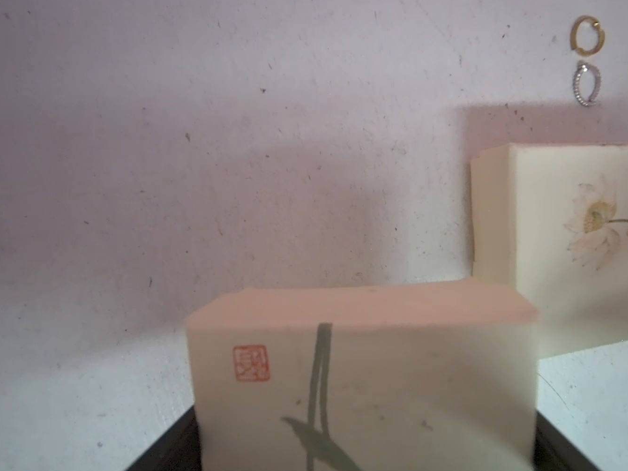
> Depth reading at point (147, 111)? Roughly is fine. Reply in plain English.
Its depth is about 133 millimeters.
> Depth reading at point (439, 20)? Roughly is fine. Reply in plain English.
Its depth is about 138 millimeters.
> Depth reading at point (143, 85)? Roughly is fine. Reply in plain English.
Its depth is about 133 millimeters.
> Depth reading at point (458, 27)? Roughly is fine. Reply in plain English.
Its depth is about 139 millimeters.
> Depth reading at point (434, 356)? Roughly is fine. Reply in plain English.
Its depth is about 66 millimeters.
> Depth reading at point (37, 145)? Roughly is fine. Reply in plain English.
Its depth is about 132 millimeters.
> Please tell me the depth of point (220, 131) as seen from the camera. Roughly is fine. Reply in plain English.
Roughly 136 millimeters from the viewpoint.
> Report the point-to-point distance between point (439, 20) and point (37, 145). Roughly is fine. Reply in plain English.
Roughly 170 millimeters.
